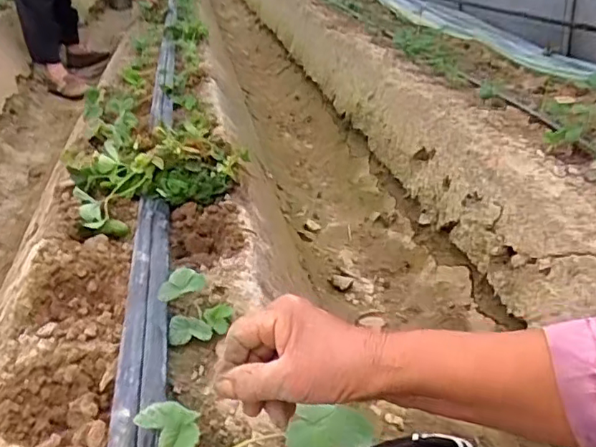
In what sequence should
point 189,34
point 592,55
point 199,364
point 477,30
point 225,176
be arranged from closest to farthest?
point 199,364
point 225,176
point 592,55
point 189,34
point 477,30

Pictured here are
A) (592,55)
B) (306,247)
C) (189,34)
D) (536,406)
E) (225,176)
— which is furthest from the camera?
(189,34)

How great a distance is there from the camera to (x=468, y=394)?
36.9 centimetres

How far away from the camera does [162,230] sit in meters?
0.78

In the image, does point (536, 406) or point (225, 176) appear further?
point (225, 176)

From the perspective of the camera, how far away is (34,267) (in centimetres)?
71.3

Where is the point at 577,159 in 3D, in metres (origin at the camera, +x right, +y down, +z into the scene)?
(0.571, -0.131, 1.139)

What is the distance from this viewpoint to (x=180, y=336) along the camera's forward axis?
0.59m

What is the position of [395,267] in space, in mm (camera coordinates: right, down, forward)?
(214, 96, 1222)

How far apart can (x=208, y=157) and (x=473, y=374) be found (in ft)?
1.98

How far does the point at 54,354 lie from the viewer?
564 mm

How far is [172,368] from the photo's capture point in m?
0.57

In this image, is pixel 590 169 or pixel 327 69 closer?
pixel 590 169

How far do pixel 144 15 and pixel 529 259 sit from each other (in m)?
1.62

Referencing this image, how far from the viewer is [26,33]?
82.72 inches

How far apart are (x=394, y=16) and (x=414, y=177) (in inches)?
62.94

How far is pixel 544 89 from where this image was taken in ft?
5.36

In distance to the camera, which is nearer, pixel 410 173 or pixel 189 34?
pixel 410 173

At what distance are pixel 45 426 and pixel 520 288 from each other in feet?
2.41

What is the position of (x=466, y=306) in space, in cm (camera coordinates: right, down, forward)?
(31.1, 15.3, 102.9)

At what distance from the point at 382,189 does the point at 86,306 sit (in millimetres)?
918

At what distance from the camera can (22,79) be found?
2.04 metres

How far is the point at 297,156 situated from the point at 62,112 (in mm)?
855
